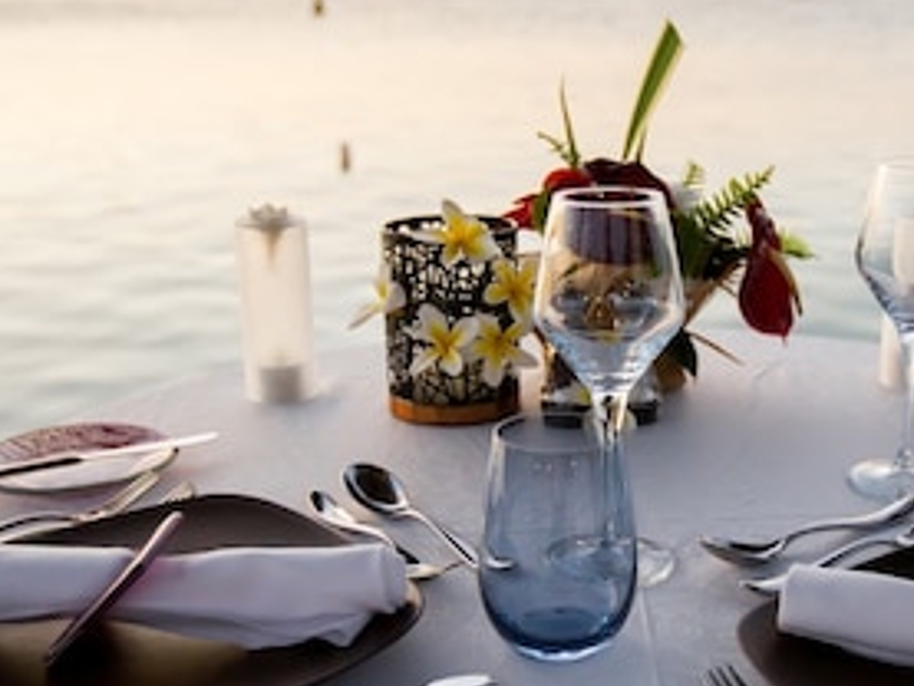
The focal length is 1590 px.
The range offset of the spot at (265, 295) beyond the wine glass at (608, 301) is 29.2 cm.
The spot at (288, 578) sits 72.1 cm from the camera.
Comparing how far the flower arrangement at (697, 222) and the spot at (846, 674) are from the camera, the farther is the flower arrangement at (697, 222).
The depth of the spot at (579, 615) is 73.2 cm.
The distance from the wine glass at (608, 301) to the flower arrangement at (697, 222) is 28.1 cm.
